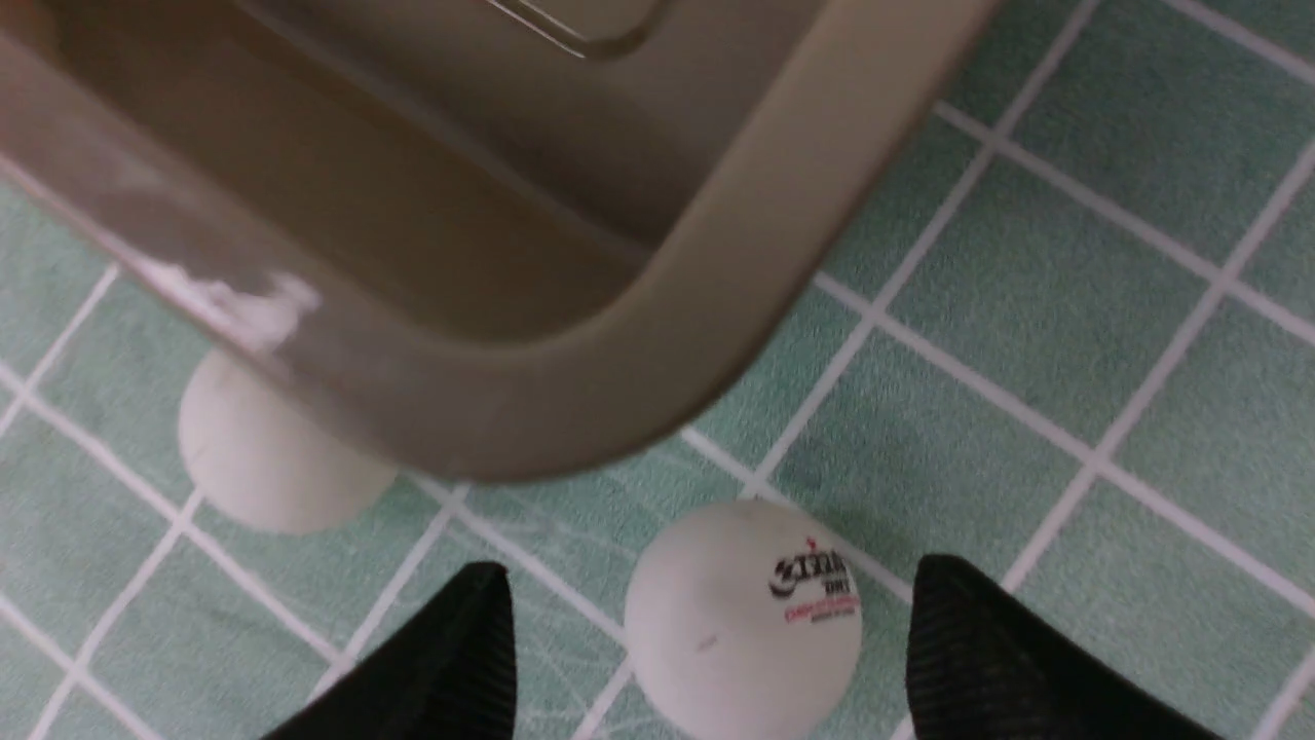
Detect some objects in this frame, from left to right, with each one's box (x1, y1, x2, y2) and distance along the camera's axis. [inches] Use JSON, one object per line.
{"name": "brown plastic bin", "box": [0, 0, 998, 480], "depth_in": 6.6}
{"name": "white golf ball", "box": [179, 350, 398, 534], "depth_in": 5.9}
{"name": "white golf ball", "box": [625, 501, 862, 740], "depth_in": 5.0}

